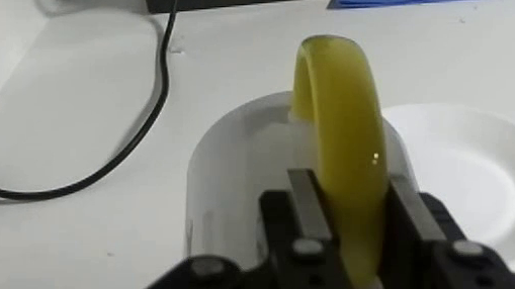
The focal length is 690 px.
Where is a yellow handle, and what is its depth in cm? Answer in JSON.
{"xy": [335, 93], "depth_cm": 15.7}
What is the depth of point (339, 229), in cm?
15.2
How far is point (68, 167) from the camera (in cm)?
62.7
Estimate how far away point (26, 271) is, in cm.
52.7
